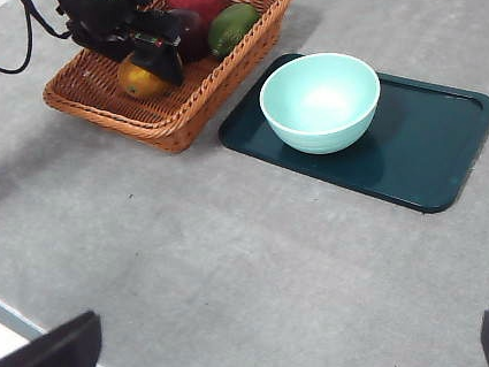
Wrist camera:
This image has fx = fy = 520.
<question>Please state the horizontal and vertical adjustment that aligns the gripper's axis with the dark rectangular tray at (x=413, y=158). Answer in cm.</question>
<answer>right 12.2 cm and down 7.5 cm</answer>
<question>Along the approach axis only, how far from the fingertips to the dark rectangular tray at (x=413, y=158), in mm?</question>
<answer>approximately 395 mm</answer>
